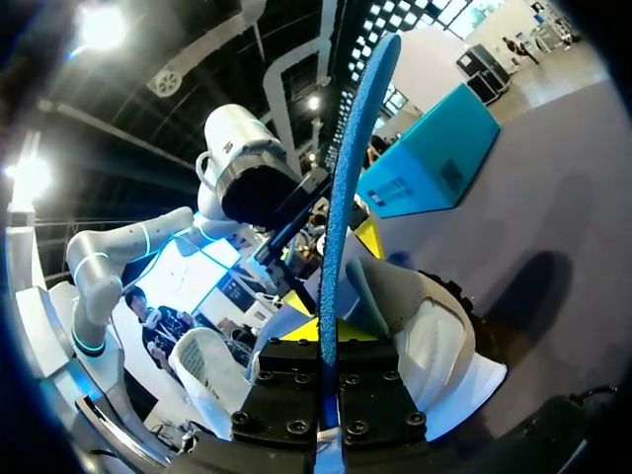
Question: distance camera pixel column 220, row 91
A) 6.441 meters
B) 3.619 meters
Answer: B)

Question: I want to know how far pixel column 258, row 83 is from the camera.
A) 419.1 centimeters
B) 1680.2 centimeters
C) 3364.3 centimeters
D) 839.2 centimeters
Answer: A)

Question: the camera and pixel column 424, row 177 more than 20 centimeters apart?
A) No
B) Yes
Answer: B)

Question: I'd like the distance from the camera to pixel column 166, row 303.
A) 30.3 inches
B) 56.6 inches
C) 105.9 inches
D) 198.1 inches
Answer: B)

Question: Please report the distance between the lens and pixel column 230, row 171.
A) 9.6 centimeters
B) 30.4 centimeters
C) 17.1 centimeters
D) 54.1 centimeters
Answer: C)

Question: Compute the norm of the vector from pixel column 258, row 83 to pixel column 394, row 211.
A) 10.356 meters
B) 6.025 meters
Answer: B)

